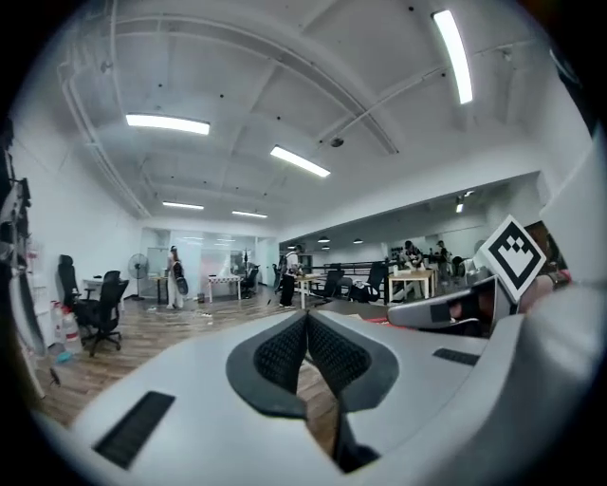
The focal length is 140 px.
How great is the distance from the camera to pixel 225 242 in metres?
4.878

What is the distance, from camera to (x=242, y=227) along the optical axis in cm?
535.9

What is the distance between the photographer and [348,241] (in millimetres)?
5929

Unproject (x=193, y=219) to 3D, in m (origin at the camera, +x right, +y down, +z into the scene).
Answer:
(-3.894, -0.719, 4.284)

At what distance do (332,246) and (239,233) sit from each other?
12.679 ft

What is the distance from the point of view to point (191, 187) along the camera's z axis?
3747 mm

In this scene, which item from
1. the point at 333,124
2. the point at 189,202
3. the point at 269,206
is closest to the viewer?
the point at 333,124

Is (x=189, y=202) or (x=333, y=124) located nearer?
(x=333, y=124)

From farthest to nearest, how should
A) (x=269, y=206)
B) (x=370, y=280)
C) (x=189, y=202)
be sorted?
1. (x=269, y=206)
2. (x=189, y=202)
3. (x=370, y=280)

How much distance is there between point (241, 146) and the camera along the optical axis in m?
2.715

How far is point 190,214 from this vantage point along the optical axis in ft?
13.806

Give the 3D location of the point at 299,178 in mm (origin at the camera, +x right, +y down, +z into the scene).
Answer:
(-163, -1863, 4146)

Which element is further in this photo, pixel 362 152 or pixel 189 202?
pixel 189 202

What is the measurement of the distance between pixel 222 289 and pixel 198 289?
0.801 m

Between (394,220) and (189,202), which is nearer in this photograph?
(189,202)

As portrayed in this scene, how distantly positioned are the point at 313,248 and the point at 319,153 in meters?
3.961

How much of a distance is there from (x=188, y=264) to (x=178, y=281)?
1.601m

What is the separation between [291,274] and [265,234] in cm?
327.4

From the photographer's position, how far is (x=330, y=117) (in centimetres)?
210.2

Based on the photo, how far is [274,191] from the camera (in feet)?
15.808

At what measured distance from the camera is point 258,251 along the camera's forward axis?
5.650 meters

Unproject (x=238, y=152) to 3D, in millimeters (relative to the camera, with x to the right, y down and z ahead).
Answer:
(-1551, -2065, 2880)

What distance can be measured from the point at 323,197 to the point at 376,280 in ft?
9.522
